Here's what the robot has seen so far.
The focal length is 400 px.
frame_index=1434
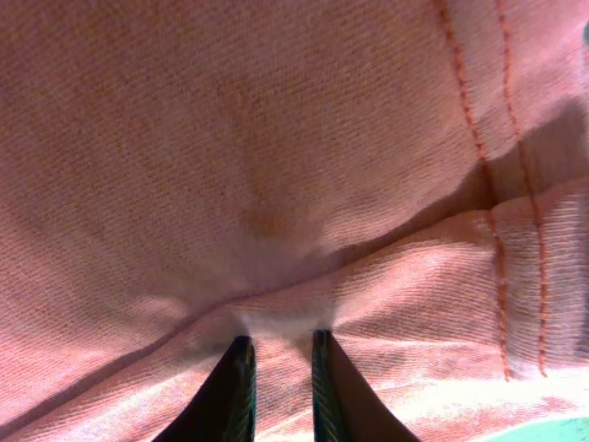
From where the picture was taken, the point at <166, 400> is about 4 inches away.
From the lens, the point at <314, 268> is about 3 inches away.
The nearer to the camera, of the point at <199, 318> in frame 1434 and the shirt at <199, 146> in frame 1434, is the shirt at <199, 146> in frame 1434.
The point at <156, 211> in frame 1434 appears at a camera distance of 3 inches.
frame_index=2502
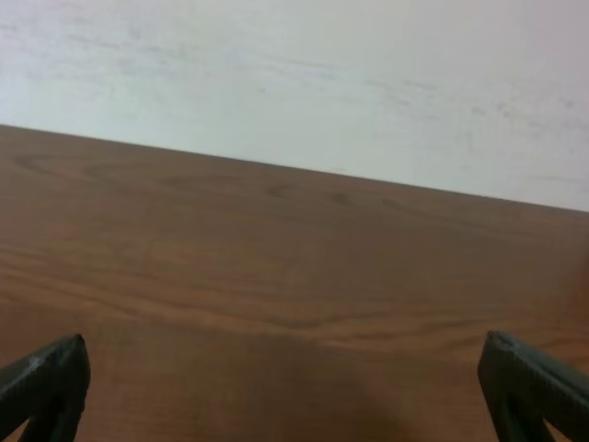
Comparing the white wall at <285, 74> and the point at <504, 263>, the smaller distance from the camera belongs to the point at <504, 263>.
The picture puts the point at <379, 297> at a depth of 15 inches.
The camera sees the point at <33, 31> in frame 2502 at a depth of 20 inches.
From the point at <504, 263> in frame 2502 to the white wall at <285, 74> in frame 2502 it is 14 inches.
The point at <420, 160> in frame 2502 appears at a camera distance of 24 inches.
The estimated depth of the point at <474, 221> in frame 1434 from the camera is 3 inches.
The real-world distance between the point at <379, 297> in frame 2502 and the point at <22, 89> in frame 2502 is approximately 22 inches.
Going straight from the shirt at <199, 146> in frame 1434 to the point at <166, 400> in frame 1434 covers 3 inches.
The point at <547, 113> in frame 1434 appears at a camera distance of 3 inches.
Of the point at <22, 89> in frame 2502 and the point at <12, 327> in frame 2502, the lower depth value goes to the point at <12, 327> in frame 2502.
